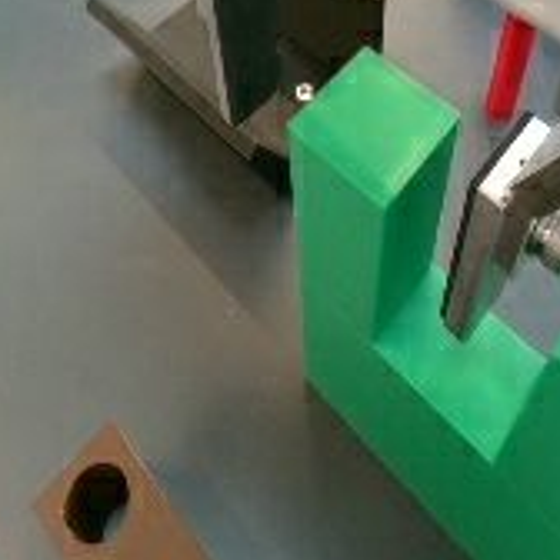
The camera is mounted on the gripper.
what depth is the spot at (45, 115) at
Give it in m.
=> ~0.287 m
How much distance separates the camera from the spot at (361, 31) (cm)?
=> ~24.7 cm
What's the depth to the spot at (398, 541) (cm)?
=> ~17.6 cm
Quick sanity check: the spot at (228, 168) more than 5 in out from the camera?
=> yep
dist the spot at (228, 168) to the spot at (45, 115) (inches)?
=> ~4.2 in
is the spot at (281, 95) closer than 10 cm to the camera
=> nope
